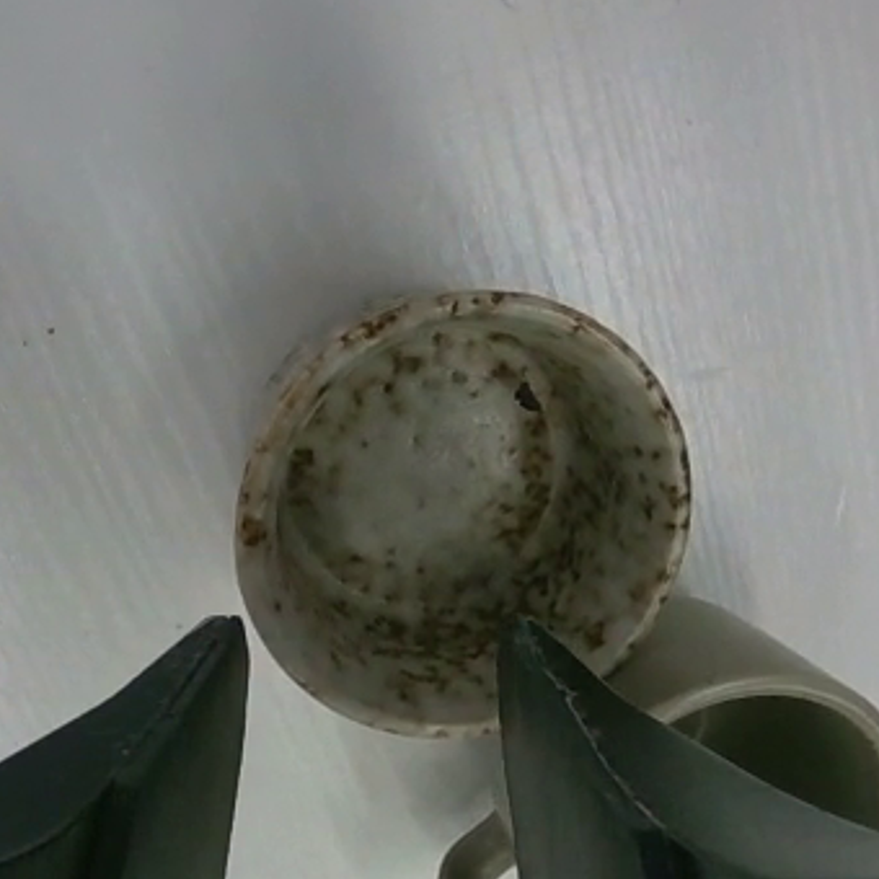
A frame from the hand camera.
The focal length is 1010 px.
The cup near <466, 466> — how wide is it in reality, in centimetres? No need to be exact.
Approximately 7cm
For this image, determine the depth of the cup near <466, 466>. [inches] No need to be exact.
Approximately 7in
